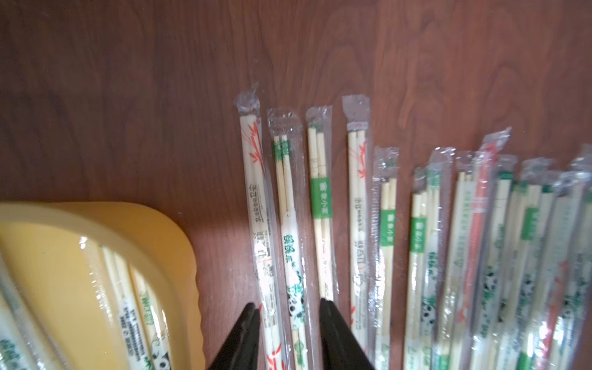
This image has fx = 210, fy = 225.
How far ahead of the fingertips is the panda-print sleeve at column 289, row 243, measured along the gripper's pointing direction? 5.6 centimeters
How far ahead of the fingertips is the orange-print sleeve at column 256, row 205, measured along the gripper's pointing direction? 6.1 centimeters
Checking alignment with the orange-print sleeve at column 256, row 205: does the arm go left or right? Left
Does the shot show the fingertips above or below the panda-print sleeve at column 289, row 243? Below
